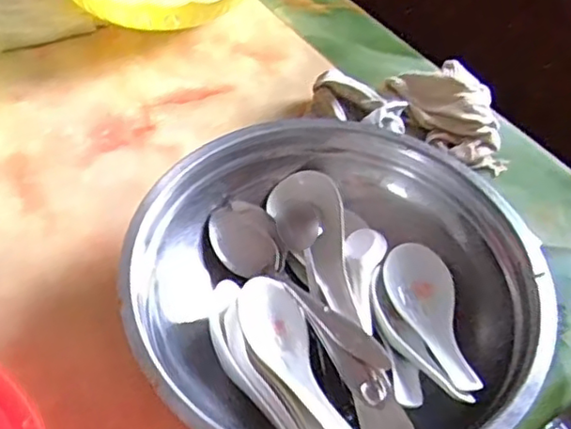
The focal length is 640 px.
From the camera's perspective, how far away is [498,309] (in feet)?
1.404

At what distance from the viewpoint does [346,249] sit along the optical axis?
1.489 ft

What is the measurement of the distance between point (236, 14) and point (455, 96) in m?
0.257

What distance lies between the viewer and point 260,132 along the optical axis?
18.75 inches

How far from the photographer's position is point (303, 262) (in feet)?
1.507

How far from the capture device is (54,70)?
609 mm

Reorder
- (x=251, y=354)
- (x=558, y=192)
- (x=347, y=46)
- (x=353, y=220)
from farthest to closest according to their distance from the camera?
(x=347, y=46)
(x=558, y=192)
(x=353, y=220)
(x=251, y=354)

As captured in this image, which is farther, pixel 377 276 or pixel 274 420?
pixel 377 276

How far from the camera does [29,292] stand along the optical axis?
448 millimetres

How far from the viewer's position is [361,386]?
39.0 centimetres

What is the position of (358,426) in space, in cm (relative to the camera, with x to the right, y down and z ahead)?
(4.4, 12.8, 39.0)

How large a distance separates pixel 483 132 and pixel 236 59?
24.5cm

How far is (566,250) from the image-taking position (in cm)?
51.2

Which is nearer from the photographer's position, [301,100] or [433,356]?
[433,356]

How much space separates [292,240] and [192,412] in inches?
6.54

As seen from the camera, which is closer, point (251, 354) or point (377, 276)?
point (251, 354)

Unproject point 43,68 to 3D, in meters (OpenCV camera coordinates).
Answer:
(-0.232, -0.140, 0.608)

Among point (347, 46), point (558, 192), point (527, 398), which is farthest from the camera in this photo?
point (347, 46)

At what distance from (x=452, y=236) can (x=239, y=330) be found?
164 millimetres

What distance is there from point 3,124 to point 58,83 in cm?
7.2

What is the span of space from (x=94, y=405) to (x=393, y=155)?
0.270 meters

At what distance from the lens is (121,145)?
548 millimetres

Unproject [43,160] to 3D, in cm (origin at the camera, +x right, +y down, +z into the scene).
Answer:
(-20.4, -4.6, 53.3)
